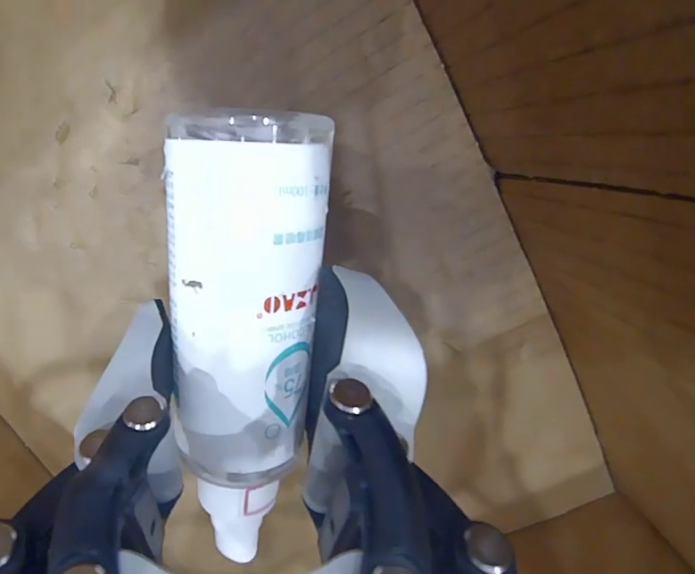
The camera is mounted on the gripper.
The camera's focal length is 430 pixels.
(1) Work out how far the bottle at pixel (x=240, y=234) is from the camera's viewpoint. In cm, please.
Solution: Estimated at 9.1 cm.
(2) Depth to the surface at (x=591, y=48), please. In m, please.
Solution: 0.083 m, roughly.
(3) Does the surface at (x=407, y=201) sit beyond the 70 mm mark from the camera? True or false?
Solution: True
